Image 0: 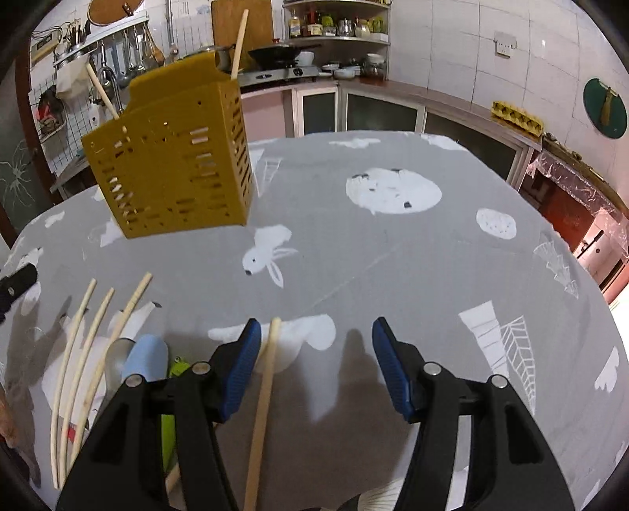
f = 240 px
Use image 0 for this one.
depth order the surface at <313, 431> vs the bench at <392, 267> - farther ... The bench at <392, 267>.
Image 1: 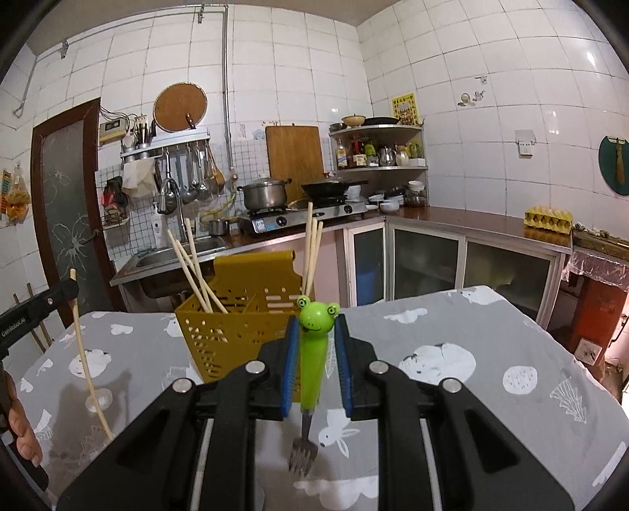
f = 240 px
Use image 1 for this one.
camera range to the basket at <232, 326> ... 9.0 inches.
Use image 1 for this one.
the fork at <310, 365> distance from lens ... 4.6 inches.
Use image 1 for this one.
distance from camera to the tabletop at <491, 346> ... 10.9 inches.
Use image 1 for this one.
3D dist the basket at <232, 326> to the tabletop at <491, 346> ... 14.1 inches.
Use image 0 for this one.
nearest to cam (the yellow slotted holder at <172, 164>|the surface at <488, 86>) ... The yellow slotted holder at <172, 164>.
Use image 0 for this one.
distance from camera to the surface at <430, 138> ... 14.8 inches.
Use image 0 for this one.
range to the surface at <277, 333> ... 5.6 inches.
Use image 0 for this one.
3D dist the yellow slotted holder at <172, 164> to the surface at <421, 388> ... 8.7 inches.
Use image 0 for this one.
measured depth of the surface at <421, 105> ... 34.4 inches.
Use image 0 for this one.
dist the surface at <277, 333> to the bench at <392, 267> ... 3.8 inches.
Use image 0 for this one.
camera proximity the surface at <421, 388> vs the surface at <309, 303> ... The surface at <421, 388>.
